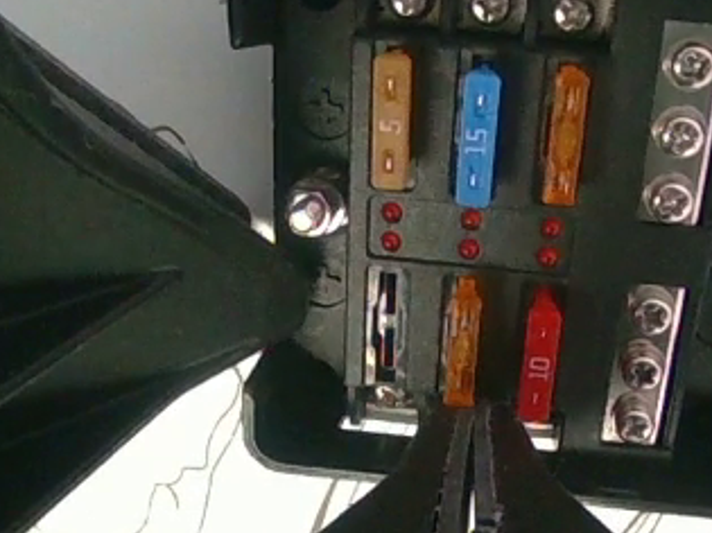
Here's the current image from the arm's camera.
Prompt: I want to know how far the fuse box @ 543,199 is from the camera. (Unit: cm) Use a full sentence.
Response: The fuse box @ 543,199 has a depth from the camera of 13.1 cm.

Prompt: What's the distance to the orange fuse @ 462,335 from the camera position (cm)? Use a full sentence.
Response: The range from the camera to the orange fuse @ 462,335 is 14.0 cm.

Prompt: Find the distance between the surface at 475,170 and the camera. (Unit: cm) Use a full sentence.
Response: The surface at 475,170 lies at roughly 12.8 cm from the camera.

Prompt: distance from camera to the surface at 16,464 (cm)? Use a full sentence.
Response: From the look of it, the surface at 16,464 is 12.3 cm from the camera.

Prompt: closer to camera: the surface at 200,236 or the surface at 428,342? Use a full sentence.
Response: Weighing the surface at 200,236 against the surface at 428,342 for camera distance, the nearer is the surface at 200,236.

